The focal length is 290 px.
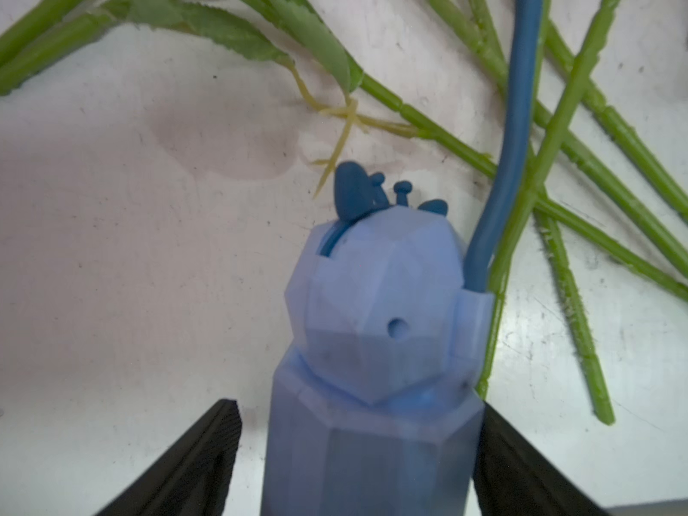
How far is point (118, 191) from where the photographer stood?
0.115 meters

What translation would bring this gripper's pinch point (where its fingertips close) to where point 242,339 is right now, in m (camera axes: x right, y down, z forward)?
(-0.043, -0.018, 0.024)

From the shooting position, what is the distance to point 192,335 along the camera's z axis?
0.120 m

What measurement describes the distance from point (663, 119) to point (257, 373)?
0.601 feet

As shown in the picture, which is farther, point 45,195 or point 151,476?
point 45,195

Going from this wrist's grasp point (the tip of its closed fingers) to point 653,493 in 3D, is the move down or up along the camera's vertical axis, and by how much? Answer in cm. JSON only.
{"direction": "down", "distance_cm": 4.6}

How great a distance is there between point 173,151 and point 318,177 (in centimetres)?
5.7

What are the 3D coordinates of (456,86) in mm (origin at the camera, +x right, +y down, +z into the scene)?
(42, -60, 106)

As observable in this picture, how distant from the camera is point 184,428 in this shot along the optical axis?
4.92 inches

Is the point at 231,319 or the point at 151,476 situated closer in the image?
the point at 151,476

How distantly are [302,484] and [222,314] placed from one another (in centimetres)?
7.0

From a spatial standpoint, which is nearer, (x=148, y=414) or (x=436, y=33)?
(x=436, y=33)

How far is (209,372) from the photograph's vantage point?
12.2cm

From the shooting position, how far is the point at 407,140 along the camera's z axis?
0.355 ft

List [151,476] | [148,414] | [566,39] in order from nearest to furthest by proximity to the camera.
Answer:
1. [151,476]
2. [566,39]
3. [148,414]

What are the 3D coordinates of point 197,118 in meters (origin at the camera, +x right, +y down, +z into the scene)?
(-0.056, -0.050, 0.111)

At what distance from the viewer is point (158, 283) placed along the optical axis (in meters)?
0.118

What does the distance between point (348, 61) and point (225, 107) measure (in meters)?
0.049

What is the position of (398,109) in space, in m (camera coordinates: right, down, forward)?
(0.020, -0.051, 0.105)

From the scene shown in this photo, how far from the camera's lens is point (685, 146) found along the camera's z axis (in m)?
0.107

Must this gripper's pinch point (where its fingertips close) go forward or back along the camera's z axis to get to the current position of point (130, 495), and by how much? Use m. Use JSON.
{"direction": "back", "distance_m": 0.036}

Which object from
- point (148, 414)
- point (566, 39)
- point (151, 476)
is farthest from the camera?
point (148, 414)

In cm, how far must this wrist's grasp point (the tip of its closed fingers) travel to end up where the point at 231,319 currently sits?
5.9

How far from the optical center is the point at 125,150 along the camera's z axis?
113 mm

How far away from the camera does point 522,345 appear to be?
0.117 metres

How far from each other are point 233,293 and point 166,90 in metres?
0.077

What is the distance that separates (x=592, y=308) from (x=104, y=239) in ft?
0.650
